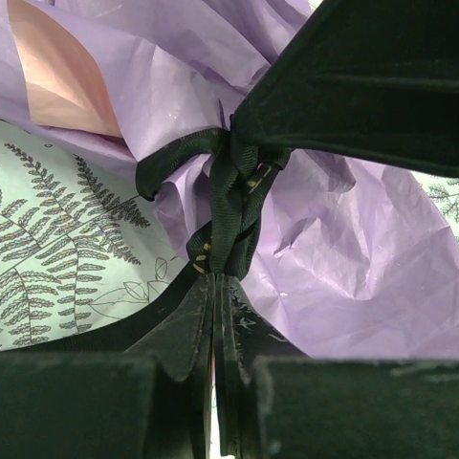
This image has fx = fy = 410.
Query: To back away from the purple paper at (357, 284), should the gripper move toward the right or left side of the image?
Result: Left
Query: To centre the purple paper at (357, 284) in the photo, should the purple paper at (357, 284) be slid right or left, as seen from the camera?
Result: Left
